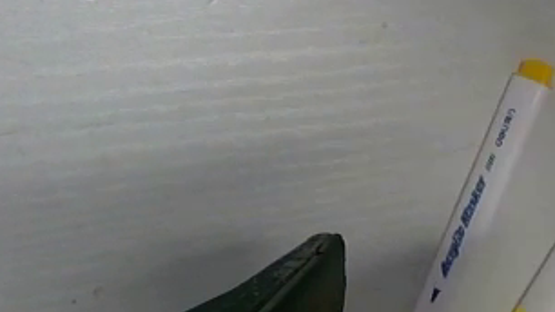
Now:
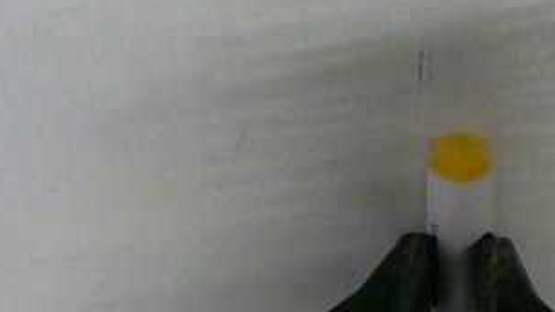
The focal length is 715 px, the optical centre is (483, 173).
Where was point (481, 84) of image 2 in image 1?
[536, 3]
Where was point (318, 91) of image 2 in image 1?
[439, 1]
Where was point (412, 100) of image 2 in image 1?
[496, 11]
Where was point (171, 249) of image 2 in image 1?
[330, 111]
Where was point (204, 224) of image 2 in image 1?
[355, 92]
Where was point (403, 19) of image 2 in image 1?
out of view
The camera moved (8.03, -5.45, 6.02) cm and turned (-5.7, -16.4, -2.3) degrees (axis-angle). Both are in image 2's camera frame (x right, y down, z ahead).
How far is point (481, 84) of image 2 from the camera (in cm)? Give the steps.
Match in image 1: (536, 3)
Lens distortion: small
With the camera's turn undone = (536, 3) rotated by (5.7, 16.4, 2.3) degrees = (767, -82)
Shift in x = 767 - 481 = 286 px
Pixels from centre = 767 - 483 = 284 px
Depth = (focal length × move right - pixels from centre × move ahead) / shift = (715 × 8.03 - 284 × 6.02) / 286 = (5741.45 - 1709.68) / 286 = 4031.77 / 286 = 14.1 cm
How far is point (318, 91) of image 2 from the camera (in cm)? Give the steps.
Match in image 1: (439, 1)
Lens distortion: small
With the camera's turn undone = (439, 1) rotated by (5.7, 16.4, 2.3) degrees = (657, -80)
Shift in x = 657 - 318 = 339 px
Pixels from centre = 657 - 483 = 174 px
Depth = (focal length × move right - pixels from centre × move ahead) / shift = (715 × 8.03 - 174 × 6.02) / 339 = (5741.45 - 1047.48) / 339 = 4693.97 / 339 = 13.8 cm
